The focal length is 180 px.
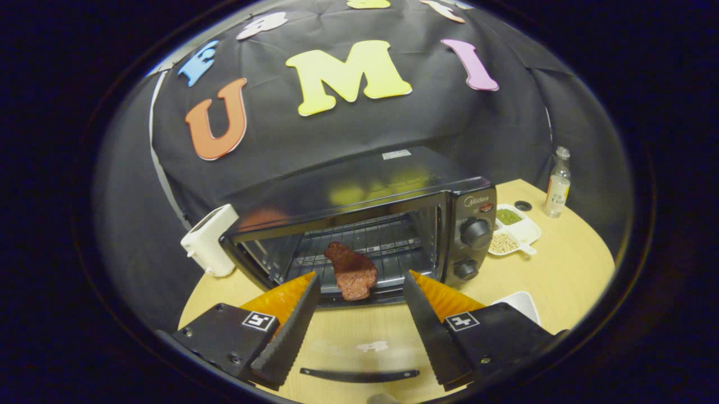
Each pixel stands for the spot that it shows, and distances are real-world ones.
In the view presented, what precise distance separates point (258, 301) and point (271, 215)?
134 millimetres

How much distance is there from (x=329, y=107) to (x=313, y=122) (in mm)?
74

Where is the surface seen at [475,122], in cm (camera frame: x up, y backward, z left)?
(33.3, -48.5, -39.3)

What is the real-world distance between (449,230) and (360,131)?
449mm

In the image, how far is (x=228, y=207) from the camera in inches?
17.73

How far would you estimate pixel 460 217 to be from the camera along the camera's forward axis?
6.08 inches

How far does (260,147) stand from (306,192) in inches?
16.01

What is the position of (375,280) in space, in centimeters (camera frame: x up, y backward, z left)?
(-11.6, -22.2, -1.5)

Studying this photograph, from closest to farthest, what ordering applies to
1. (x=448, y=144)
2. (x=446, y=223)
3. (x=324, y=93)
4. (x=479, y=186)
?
(x=479, y=186) < (x=446, y=223) < (x=324, y=93) < (x=448, y=144)

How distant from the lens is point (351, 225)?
41.4 cm

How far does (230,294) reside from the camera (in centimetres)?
29.2

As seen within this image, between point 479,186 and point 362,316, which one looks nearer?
point 479,186

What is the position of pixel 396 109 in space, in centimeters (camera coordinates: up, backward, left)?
(33.7, -47.7, -9.7)

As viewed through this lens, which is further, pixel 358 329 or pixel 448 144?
pixel 448 144

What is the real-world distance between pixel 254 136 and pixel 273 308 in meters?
0.596

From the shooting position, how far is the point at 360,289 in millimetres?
210

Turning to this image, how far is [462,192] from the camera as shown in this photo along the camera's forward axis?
0.143m

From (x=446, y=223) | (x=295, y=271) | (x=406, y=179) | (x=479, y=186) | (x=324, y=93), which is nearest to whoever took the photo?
(x=479, y=186)

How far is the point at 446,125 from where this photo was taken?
49.6cm

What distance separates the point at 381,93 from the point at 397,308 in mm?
621

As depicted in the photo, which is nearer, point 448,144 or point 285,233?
point 285,233

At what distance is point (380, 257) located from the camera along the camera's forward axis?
29.4cm

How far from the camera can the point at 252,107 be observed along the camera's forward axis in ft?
1.402
